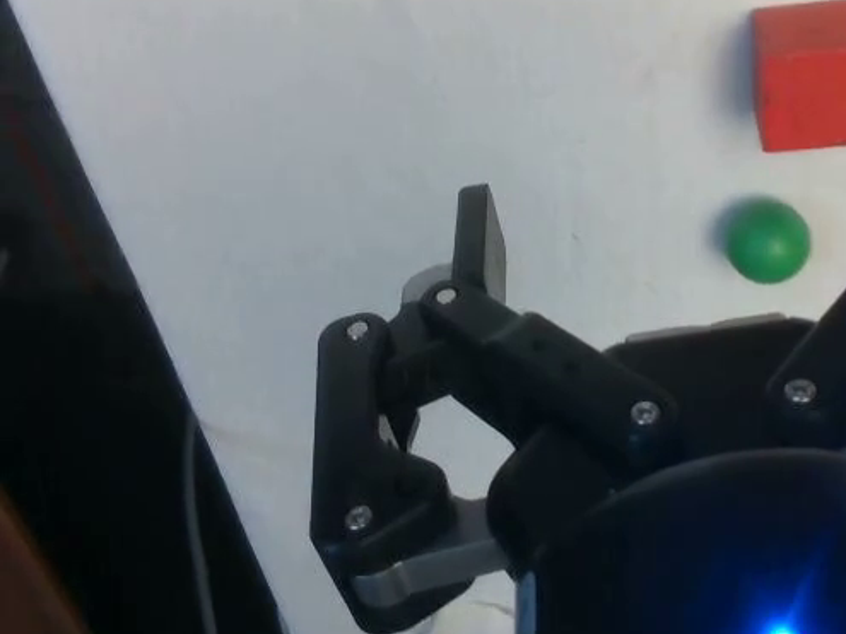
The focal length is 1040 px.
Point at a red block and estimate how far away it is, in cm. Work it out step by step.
Position in the image: (817, 50)
Endpoints: (812, 4), (824, 145)
Size in pixels = √((824 − 812)² + (145 − 4)²) = 142 px
Real size ≈ 6.5 cm
Distance from the camera = focal length × real size / size in pixels = 1040 × 6.5 / 142 = 47.6 cm
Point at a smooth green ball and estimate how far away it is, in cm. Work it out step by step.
Position in the image: (769, 233)
Endpoints: (768, 199), (768, 282)
Size in pixels = 282 − 199 = 83 px
Real size ≈ 4.3 cm
Distance from the camera = focal length × real size / size in pixels = 1040 × 4.3 / 83 = 53.9 cm
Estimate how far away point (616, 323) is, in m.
0.610
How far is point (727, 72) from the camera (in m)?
0.504
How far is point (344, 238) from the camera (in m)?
0.582
